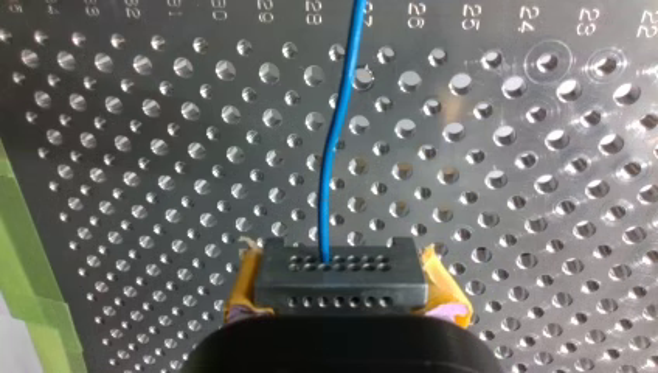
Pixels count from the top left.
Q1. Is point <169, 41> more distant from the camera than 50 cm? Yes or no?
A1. No

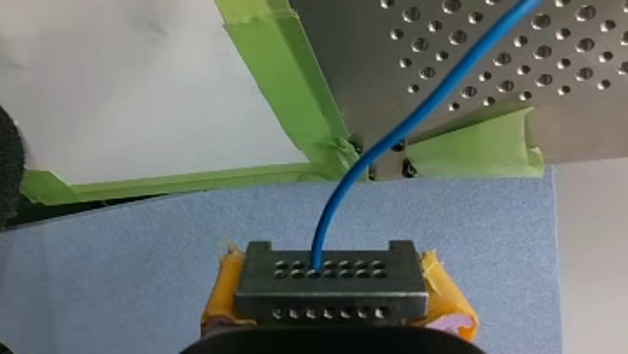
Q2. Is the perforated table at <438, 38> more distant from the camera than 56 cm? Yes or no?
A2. No

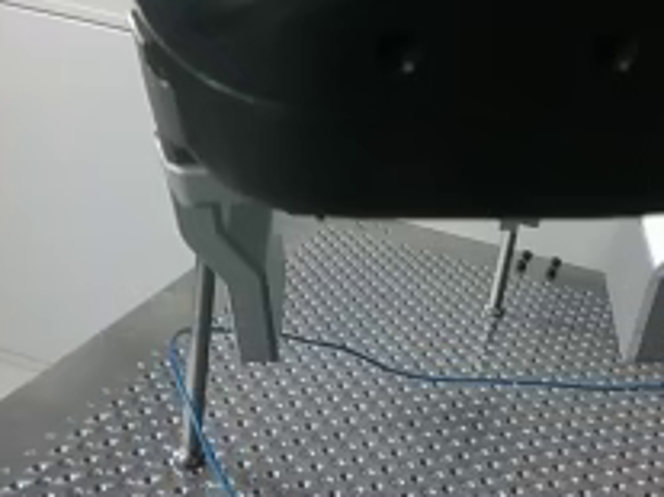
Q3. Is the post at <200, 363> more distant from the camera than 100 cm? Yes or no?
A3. No

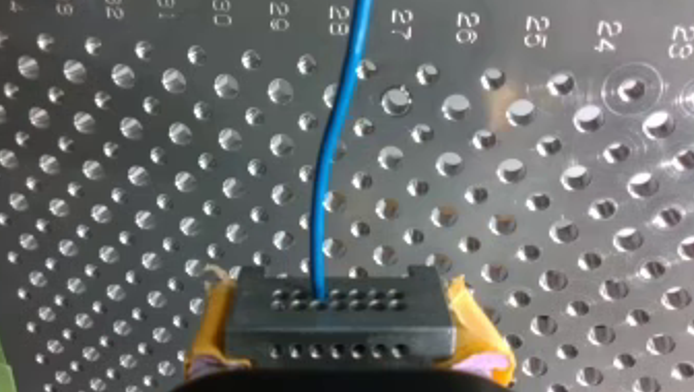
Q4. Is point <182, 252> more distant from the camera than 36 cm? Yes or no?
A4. No

